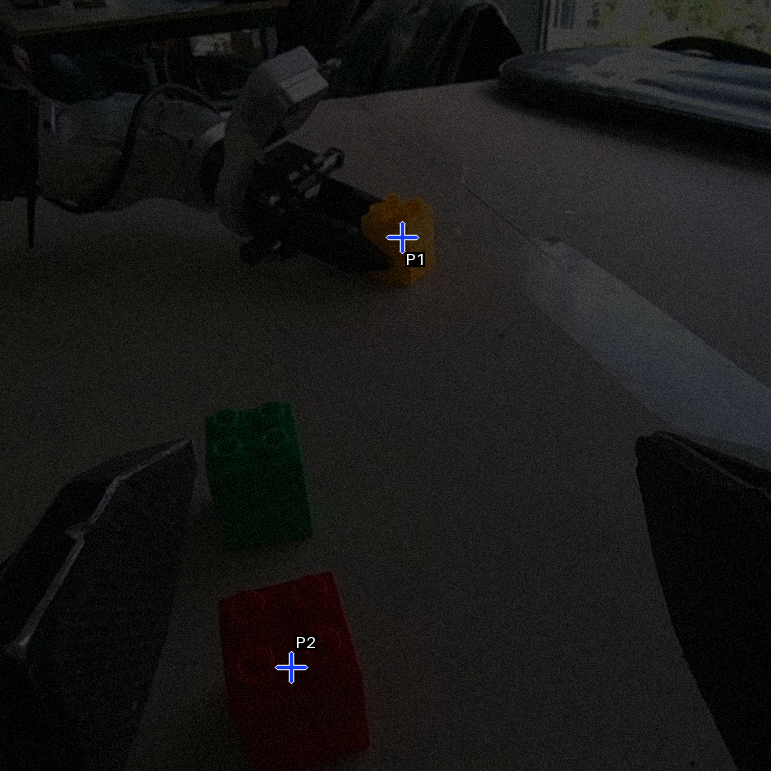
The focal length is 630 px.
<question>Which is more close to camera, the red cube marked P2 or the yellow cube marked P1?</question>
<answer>the red cube</answer>
